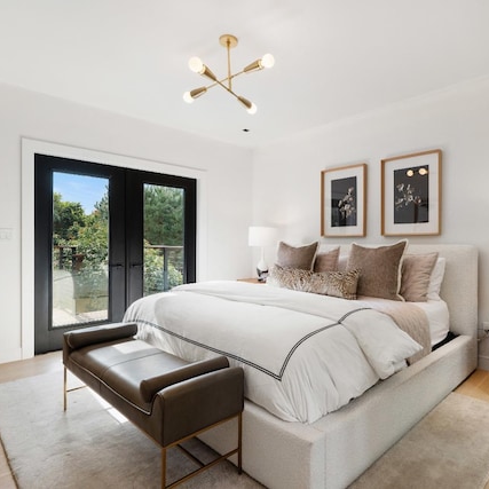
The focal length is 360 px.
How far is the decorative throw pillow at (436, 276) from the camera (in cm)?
318.5
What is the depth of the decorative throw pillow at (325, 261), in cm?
368.8
